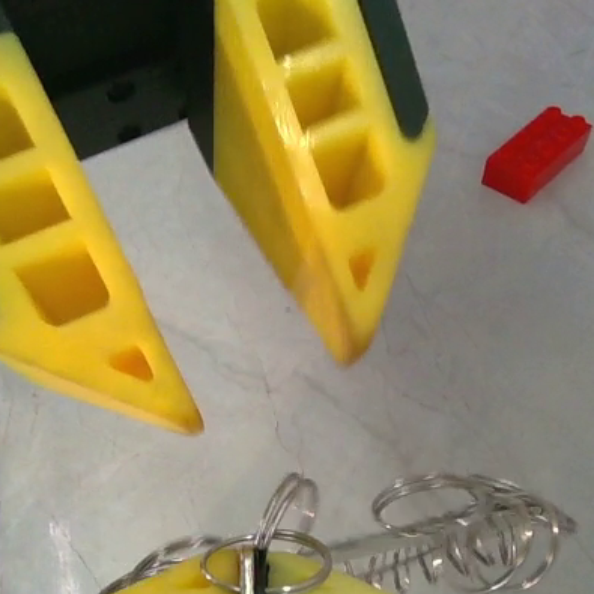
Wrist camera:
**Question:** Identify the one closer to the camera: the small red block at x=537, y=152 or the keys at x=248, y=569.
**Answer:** That's the keys.

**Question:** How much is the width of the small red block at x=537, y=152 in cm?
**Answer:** Around 3.5 cm across.

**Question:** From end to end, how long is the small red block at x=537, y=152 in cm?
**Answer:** Roughly 6.6 cm at its longest.

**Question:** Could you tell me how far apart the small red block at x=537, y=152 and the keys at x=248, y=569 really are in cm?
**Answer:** Roughly 35.9 cm in a straight line.

